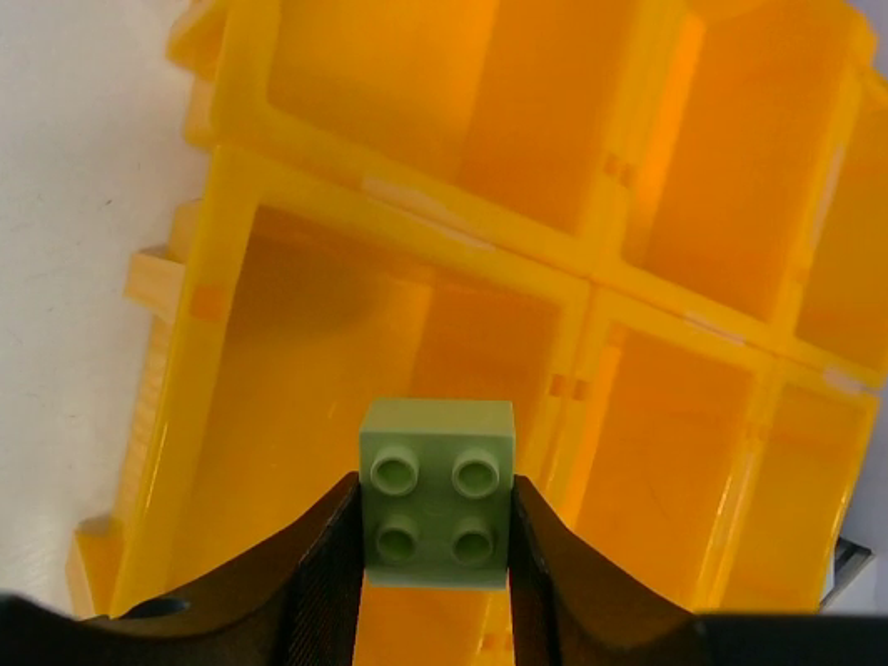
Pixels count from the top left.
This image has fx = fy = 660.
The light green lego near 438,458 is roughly 1.2in across.
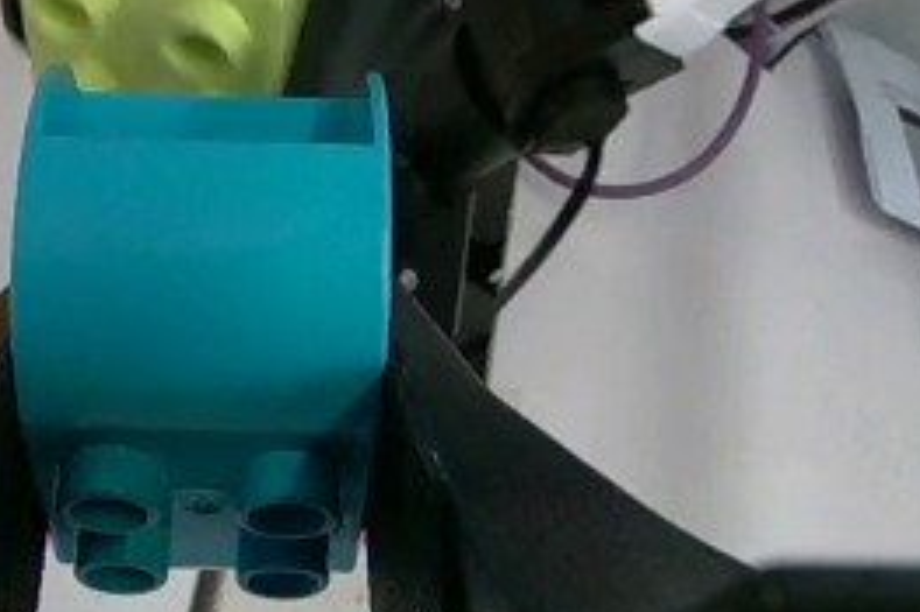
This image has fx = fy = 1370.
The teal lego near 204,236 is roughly 1.2in across.
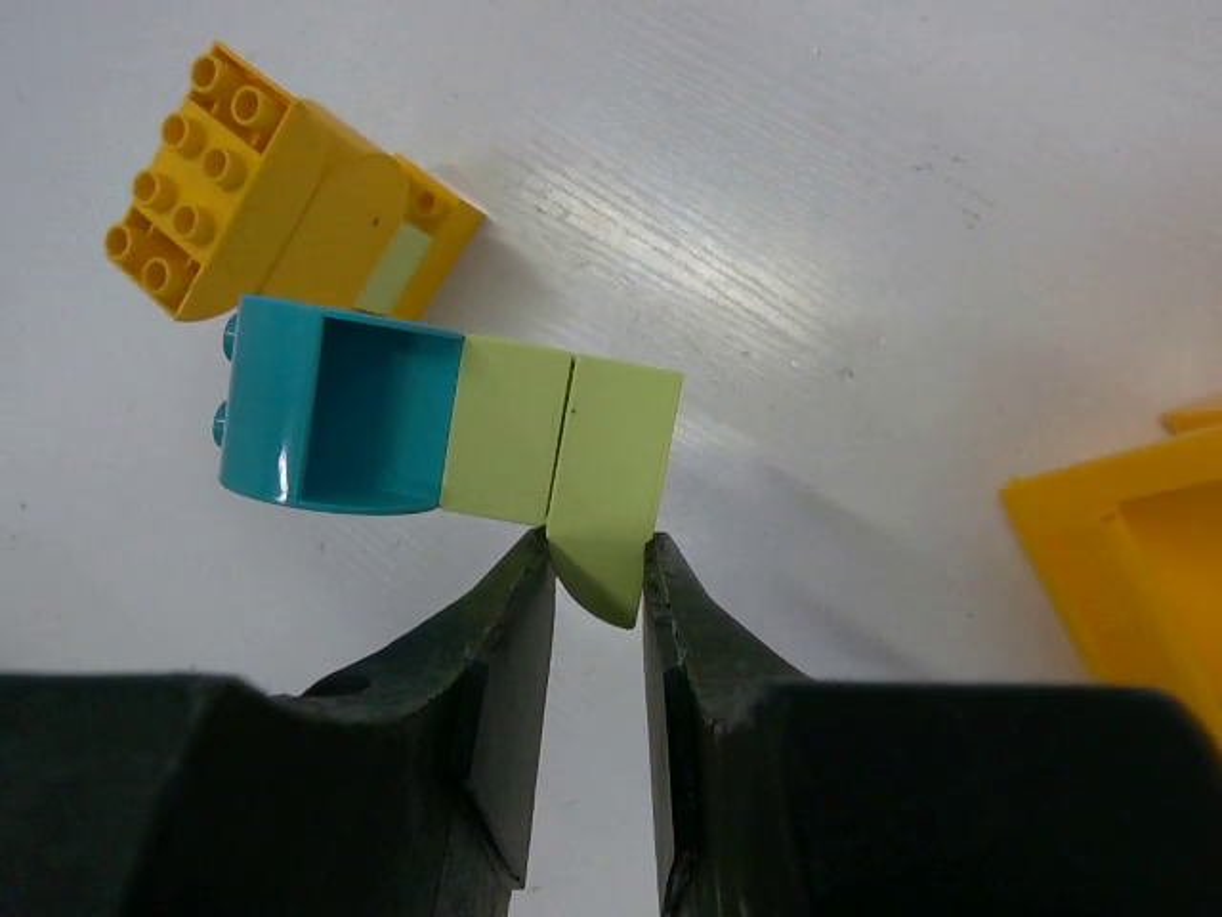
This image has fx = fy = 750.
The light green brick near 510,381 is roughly 0.7in across.
